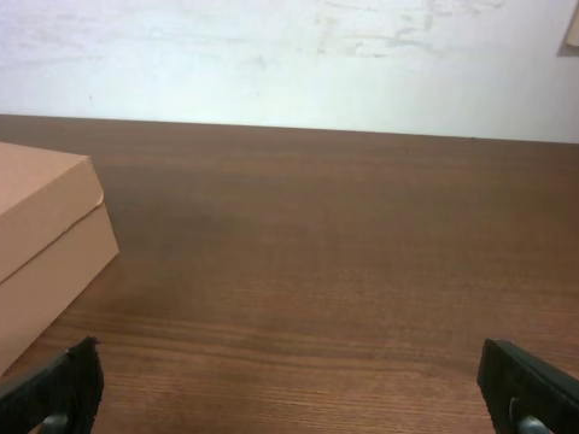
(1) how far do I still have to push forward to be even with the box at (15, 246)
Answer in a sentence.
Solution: The approach-axis offset between the TCP and the box at (15, 246) is 148 millimeters.
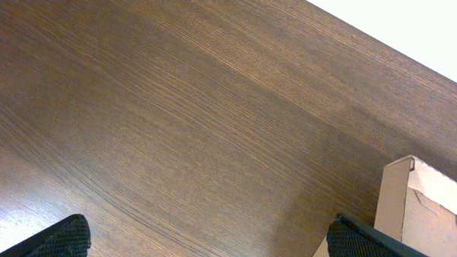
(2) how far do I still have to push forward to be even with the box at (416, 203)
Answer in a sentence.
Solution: The approach-axis offset between the TCP and the box at (416, 203) is 180 millimeters.
